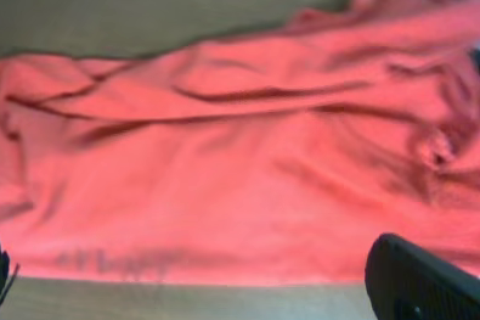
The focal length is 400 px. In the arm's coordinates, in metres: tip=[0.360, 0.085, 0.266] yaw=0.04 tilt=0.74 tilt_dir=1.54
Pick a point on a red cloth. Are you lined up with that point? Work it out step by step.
Red cloth: at (216, 163)
Going straight down, the gripper lands at: (167, 238)
Gap right in the picture ≈ 0.047 m
Gap up in the picture ≈ 0.070 m
Picture right, in the arm's axes = (cos(yaw), sin(yaw)) = (cos(0.04), sin(0.04)) = (0.999, 0.040)
Picture up, in the arm's axes = (-sin(yaw), cos(yaw)) = (-0.040, 0.999)
Move = gap right * picture right + gap up * picture up = 0.047 * (0.999, 0.040) + 0.070 * (-0.040, 0.999) = (0.044, 0.072) m
Target = tip + move = (0.360, 0.085) + (0.044, 0.072) = (0.404, 0.157) m
Length of the move = sqrt(0.044^2 + 0.072^2) = 0.084 m
Lined up (within 0.02 m)? 0.084 >= 0.02, so no
